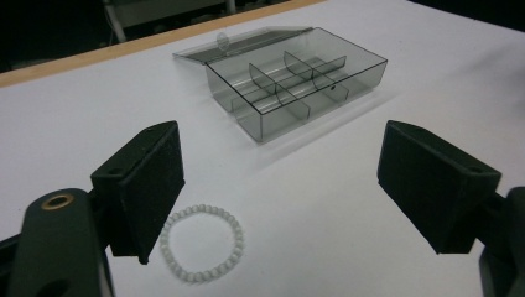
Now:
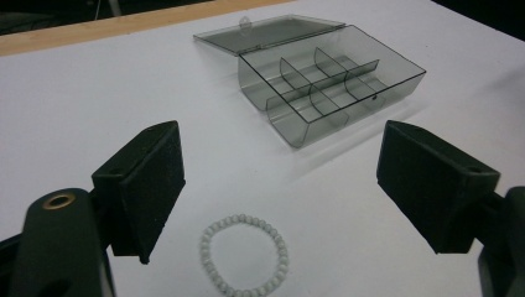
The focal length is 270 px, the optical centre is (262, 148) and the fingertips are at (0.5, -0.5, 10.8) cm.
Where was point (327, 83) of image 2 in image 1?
[293, 82]
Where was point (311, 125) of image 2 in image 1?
[265, 117]
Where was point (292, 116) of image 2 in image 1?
[254, 113]
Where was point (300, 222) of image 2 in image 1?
[259, 209]
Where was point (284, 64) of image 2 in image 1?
[253, 69]
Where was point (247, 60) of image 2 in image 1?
[213, 67]
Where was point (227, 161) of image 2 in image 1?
[193, 159]
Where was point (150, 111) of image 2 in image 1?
[127, 122]
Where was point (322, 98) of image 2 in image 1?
[290, 96]
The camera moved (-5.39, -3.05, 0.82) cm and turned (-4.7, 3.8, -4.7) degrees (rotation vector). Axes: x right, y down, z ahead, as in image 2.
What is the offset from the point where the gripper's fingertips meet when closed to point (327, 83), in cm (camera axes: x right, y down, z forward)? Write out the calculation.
In image 1: (293, 82)
Lens distortion: small
Corrected for the turn = (293, 82) rotated by (4.7, -3.8, 4.7) degrees = (282, 61)
Shift in x = 282 - 327 = -45 px
Pixels from centre = 282 - 262 = 20 px
Depth = (focal length * move right - pixels from centre * move ahead) / shift = (270 * (-5.39) - 20 * 0.82) / (-45) = (-1455.3 - 16.4) / (-45) = -1471.7 / (-45) = 32.7 cm
Right of the camera = (x - centre x) * depth / focal length = (327 - 262) * 32.7 / 270 = 7.9 cm
Down from the camera = (y - centre y) * depth / focal length = (83 - 148) * 32.7 / 270 = -7.9 cm
From the fingertips = (right, down, depth) - fingertips = (7.9, -7.9, 32.7) - (0.5, -0.5, 10.8) = (7.4, -7.4, 21.9) cm
Between the fingers? no
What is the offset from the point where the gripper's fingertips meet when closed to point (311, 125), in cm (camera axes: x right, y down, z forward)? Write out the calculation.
In image 1: (265, 117)
Lens distortion: small
Corrected for the turn = (265, 117) rotated by (4.7, -3.8, 4.7) degrees = (250, 94)
Shift in x = 250 - 311 = -61 px
Pixels from centre = 250 - 262 = -12 px
Depth = (focal length * move right - pixels from centre * move ahead) / shift = (270 * (-5.39) - (-12) * 0.82) / (-61) = (-1455.3 - (-9.84)) / (-61) = -1445.46 / (-61) = 23.7 cm
Right of the camera = (x - centre x) * depth / focal length = (311 - 262) * 23.7 / 270 = 4.3 cm
Down from the camera = (y - centre y) * depth / focal length = (125 - 148) * 23.7 / 270 = -2.0 cm
From the fingertips = (right, down, depth) - fingertips = (4.3, -2.0, 23.7) - (0.5, -0.5, 10.8) = (3.8, -1.5, 12.9) cm
Between the fingers? no
